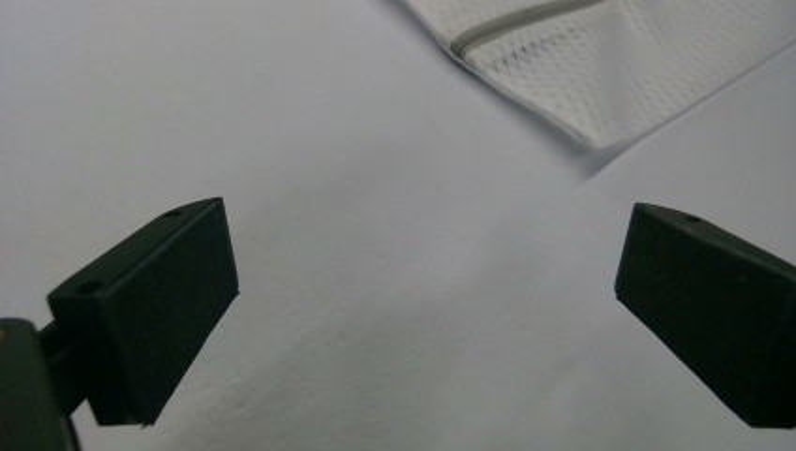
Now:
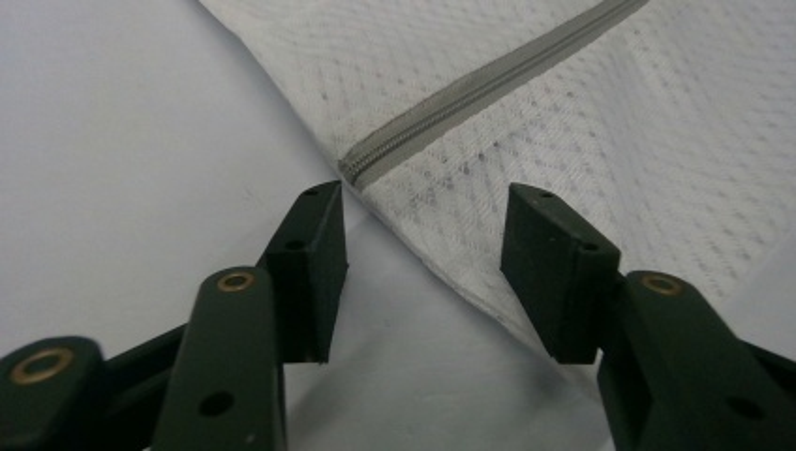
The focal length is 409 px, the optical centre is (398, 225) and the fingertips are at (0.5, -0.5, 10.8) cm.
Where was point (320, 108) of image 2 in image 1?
[440, 18]
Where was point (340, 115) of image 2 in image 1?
[452, 20]
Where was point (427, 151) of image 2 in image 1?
[508, 35]
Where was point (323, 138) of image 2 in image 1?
[442, 31]
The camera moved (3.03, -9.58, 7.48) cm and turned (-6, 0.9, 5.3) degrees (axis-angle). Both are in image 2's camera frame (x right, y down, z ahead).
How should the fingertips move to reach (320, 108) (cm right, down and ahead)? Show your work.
Same point in image 1: (440, 18)
Lens distortion: small
Corrected for the turn = (440, 18) rotated by (6, -0.9, -5.3) degrees = (413, -42)
Shift in y = -42 - 108 = -150 px
Pixels from centre = -42 - 225 = -267 px
Depth = (focal length · move down - pixels from centre · move ahead) / shift = (409 · (-9.58) - (-267) · 7.48) / (-150) = (-3918.22 - (-1997.16)) / (-150) = -1921.06 / (-150) = 12.8 cm
Right of the camera = (x - centre x) · depth / focal length = (320 - 398) · 12.8 / 409 = -2.4 cm
Down from the camera = (y - centre y) · depth / focal length = (108 - 225) · 12.8 / 409 = -3.7 cm
Offset = (right, down, depth) - fingertips = (-2.4, -3.7, 12.8) - (0.5, -0.5, 10.8) = (-2.9, -3.2, 2.0) cm
Between the fingers? no
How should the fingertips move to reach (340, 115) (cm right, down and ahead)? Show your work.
Same point in image 1: (452, 20)
Lens distortion: small
Corrected for the turn = (452, 20) rotated by (6, -0.9, -5.3) degrees = (426, -41)
Shift in y = -41 - 115 = -156 px
Pixels from centre = -41 - 225 = -266 px
Depth = (focal length · move down - pixels from centre · move ahead) / shift = (409 · (-9.58) - (-266) · 7.48) / (-156) = (-3918.22 - (-1989.68)) / (-156) = -1928.54 / (-156) = 12.4 cm
Right of the camera = (x - centre x) · depth / focal length = (340 - 398) · 12.4 / 409 = -1.8 cm
Down from the camera = (y - centre y) · depth / focal length = (115 - 225) · 12.4 / 409 = -3.3 cm
Offset = (right, down, depth) - fingertips = (-1.8, -3.3, 12.4) - (0.5, -0.5, 10.8) = (-2.3, -2.8, 1.6) cm
Between the fingers? no
